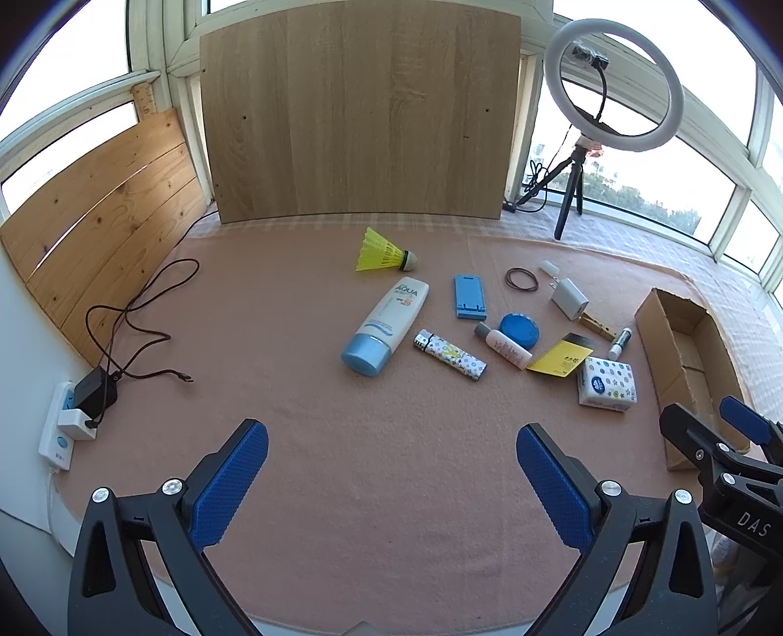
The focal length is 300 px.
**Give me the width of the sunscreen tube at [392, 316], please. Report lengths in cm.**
4.3 centimetres

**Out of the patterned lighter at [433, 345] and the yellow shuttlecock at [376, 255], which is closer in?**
the patterned lighter

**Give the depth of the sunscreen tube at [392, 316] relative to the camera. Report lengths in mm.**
321 millimetres

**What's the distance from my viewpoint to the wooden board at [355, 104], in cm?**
38.2 centimetres

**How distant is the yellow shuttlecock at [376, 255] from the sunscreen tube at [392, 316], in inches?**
4.1 inches

